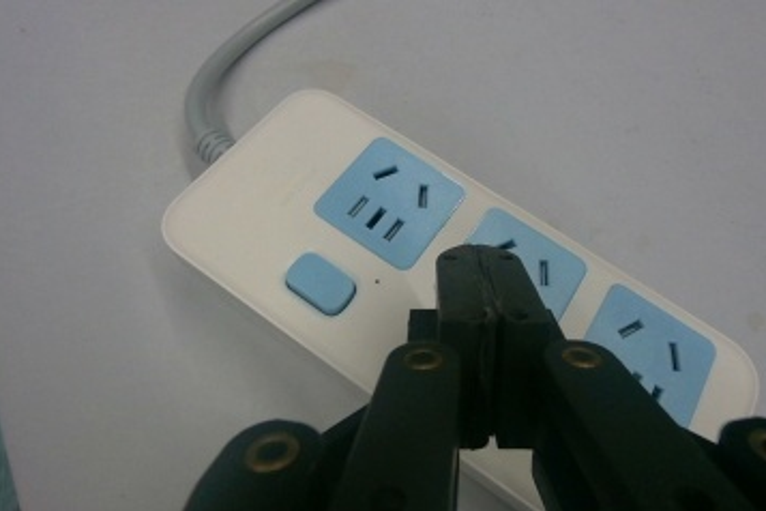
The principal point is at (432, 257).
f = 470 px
> If the camera's axes are x right, y down, z forward, what are the coordinates of the white power strip relative to the camera, in centimeters?
[-3.7, -0.7, 13.1]
> Where is the blue switch located with respect to the camera? Answer as x, y, z in centimeters, with axes x right, y down, z forward.
[-3.0, 0.7, 12.5]
